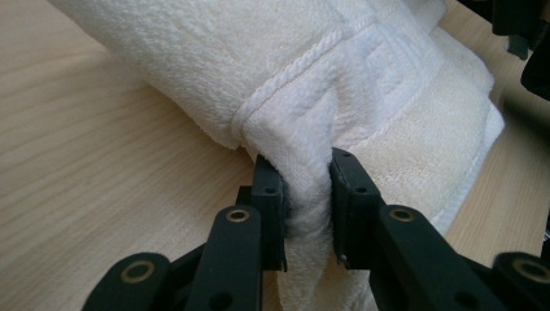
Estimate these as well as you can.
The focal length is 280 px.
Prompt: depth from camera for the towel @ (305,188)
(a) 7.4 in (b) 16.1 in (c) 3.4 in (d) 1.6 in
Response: c

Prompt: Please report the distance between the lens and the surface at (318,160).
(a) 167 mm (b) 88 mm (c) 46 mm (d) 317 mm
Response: b

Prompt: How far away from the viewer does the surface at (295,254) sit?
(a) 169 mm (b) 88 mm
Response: b

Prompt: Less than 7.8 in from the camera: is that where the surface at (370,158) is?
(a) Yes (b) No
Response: a

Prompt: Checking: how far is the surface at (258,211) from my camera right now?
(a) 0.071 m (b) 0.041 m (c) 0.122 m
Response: a

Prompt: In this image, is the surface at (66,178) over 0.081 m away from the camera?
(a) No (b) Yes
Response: b

